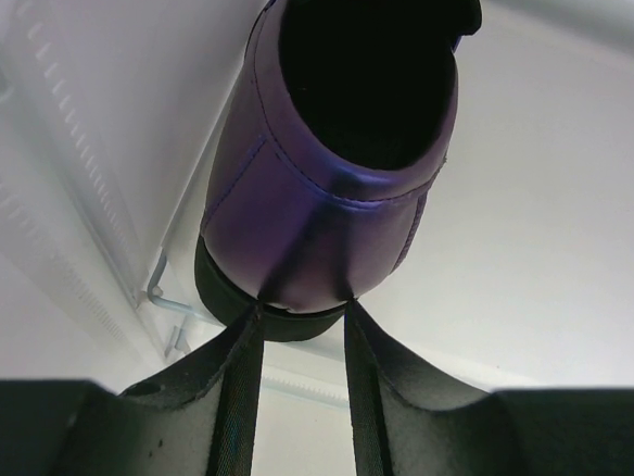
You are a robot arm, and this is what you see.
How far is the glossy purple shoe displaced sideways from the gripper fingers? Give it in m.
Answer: 0.012 m right
